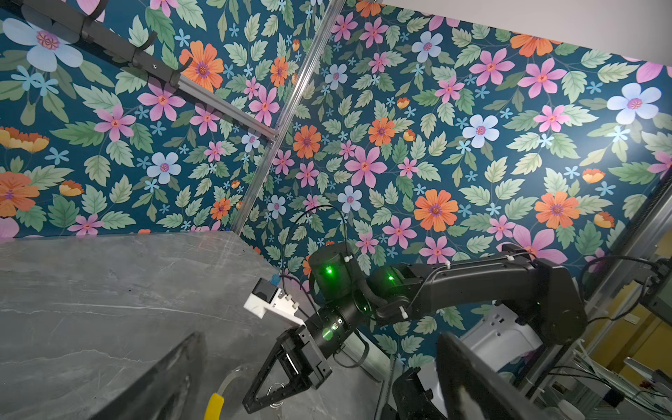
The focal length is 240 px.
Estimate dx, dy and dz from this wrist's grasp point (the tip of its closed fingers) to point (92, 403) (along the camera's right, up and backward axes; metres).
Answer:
(-0.293, -0.179, -0.206)

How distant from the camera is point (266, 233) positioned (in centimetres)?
94.9

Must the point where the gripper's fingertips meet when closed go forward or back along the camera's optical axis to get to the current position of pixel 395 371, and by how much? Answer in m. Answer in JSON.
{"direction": "back", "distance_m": 0.022}

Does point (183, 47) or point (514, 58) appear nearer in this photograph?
point (183, 47)

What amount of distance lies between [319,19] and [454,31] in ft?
1.456

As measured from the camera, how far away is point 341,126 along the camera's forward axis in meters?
0.832

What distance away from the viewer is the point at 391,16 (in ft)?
2.520

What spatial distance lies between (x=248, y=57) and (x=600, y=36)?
0.889 metres

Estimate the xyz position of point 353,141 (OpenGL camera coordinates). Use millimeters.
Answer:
(105, 229, -812)

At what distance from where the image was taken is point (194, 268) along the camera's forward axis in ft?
2.061

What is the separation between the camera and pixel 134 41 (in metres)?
0.469

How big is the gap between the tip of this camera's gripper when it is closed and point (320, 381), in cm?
23.8

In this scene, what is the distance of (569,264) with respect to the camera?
579mm

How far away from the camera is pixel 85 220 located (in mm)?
547

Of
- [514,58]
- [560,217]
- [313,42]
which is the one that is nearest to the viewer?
[560,217]

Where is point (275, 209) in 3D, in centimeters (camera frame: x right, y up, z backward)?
(-18.6, 1.0, -93.5)

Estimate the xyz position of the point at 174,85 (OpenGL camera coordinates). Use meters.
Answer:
(-0.328, 0.263, -0.521)

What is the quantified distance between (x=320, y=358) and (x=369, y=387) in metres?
0.375

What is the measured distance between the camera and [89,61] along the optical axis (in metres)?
0.439

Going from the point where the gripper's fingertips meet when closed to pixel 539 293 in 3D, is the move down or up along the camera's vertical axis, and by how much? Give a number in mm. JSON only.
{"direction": "down", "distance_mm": 59}

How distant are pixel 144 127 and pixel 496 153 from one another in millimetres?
907

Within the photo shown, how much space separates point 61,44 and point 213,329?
553 millimetres

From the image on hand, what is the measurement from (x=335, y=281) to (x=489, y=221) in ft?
1.784

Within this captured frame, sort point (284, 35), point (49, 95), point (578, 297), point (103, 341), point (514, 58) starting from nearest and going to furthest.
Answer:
point (578, 297)
point (103, 341)
point (49, 95)
point (514, 58)
point (284, 35)

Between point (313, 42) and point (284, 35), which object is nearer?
point (284, 35)

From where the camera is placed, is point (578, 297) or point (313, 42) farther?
point (313, 42)

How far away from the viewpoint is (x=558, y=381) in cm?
55.7
